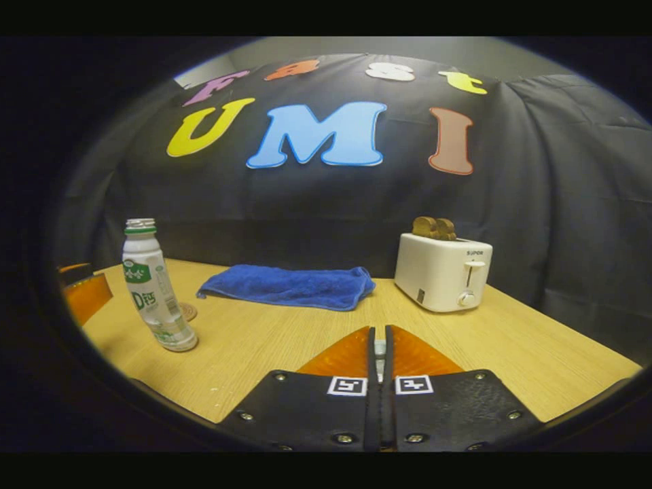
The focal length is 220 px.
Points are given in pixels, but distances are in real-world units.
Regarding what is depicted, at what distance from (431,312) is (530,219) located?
18.72 inches

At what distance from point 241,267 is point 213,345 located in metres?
0.289

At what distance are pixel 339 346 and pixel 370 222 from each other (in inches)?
17.88

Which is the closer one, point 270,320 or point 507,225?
point 270,320

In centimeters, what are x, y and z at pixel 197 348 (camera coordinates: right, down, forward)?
(-17.3, 14.5, 21.5)

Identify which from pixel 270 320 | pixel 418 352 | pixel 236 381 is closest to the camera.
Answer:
pixel 418 352

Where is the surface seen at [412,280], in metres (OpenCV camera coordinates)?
(0.176, 0.084, 0.415)

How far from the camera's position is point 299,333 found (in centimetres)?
28.7

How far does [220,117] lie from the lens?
0.563 metres

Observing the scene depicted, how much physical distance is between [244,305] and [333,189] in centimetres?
36.3

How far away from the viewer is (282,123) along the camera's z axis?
1.767 ft

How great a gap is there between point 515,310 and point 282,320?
44.9 cm

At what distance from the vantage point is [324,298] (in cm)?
39.9

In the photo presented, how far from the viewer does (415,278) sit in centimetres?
40.3

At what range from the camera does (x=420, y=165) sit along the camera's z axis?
0.504 meters

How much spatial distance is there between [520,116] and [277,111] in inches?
34.34

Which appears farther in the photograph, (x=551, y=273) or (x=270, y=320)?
(x=551, y=273)

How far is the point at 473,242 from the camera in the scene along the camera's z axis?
0.337 metres

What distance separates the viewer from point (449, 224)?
0.390m

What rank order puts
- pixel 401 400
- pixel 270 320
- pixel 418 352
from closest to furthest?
1. pixel 401 400
2. pixel 418 352
3. pixel 270 320

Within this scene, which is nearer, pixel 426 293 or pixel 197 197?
pixel 426 293

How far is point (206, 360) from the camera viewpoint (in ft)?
0.634

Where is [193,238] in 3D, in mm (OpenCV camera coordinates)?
(-425, -23, 598)
